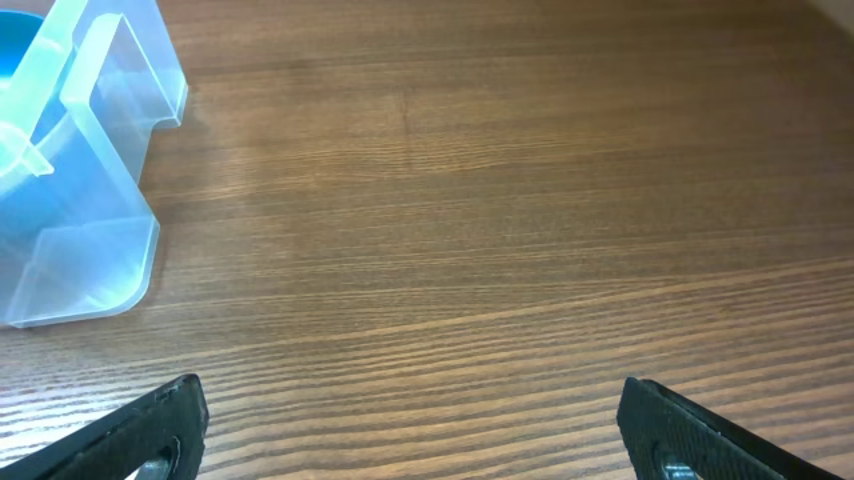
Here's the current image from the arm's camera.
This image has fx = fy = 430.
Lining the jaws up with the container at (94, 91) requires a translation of 7.2in left and 1.8in up.
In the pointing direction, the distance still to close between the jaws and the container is 6.9in.
